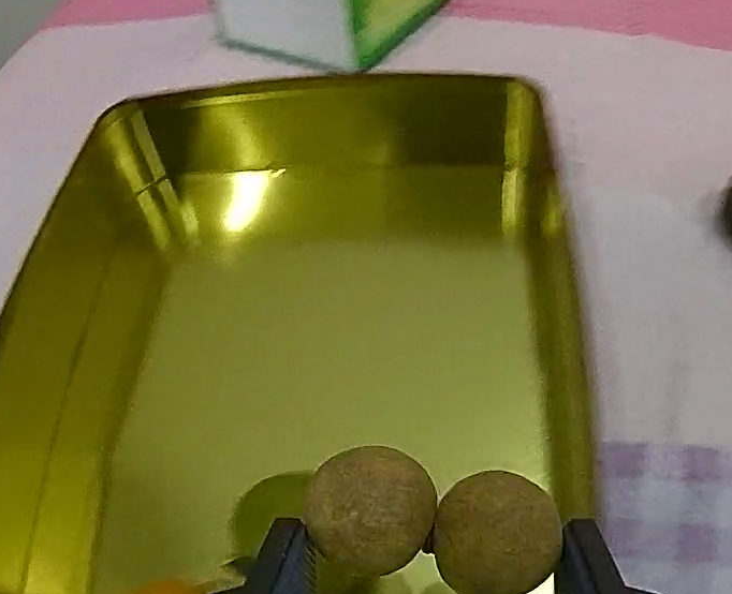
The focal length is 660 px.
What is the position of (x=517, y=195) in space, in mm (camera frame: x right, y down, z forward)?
(60, -41, 257)

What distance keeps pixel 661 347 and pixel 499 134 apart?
102 mm

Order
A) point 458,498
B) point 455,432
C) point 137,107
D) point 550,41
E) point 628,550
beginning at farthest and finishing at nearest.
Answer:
1. point 550,41
2. point 137,107
3. point 455,432
4. point 628,550
5. point 458,498

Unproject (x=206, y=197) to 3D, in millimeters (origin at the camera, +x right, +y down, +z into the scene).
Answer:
(-68, -43, 275)

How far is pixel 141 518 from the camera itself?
0.638 ft

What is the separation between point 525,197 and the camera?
0.837ft

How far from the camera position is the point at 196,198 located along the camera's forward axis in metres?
0.275

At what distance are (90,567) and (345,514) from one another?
126 millimetres

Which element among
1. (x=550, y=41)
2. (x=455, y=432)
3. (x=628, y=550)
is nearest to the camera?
(x=628, y=550)

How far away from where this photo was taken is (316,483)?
112 mm

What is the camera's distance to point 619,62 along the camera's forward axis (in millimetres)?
314

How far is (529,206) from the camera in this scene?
9.92 inches

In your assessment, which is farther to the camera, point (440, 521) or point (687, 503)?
point (687, 503)

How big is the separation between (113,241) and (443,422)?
15.3cm

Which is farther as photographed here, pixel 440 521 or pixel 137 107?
pixel 137 107

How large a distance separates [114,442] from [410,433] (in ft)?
0.333

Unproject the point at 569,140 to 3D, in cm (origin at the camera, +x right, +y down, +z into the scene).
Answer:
(8.8, -7.1, 27.8)

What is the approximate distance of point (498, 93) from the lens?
23.3 centimetres

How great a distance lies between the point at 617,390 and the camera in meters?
0.203

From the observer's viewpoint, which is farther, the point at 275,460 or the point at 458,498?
the point at 275,460

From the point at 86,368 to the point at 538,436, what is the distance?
0.533 ft

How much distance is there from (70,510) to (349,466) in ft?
0.448

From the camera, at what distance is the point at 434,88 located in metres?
0.236
